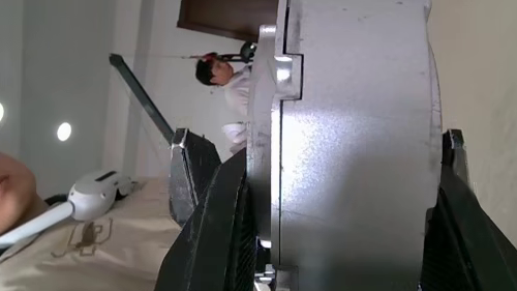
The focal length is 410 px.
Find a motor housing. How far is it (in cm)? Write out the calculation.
Pixel: (360, 132)
Opposite edges: (271, 140), (441, 144)
Apparent size = √((441 - 271)² + (144 - 140)²) = 170 px
Physical size ≈ 2.9 cm
Distance from the camera = focal length · physical size / apparent size = 410 · 2.9 / 170 = 7.0 cm
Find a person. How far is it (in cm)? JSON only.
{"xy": [24, 264], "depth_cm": 59.5}
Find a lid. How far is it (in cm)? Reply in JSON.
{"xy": [267, 151], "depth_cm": 7.8}
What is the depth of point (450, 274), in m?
0.069
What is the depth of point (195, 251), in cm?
6.7
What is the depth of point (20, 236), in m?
0.638
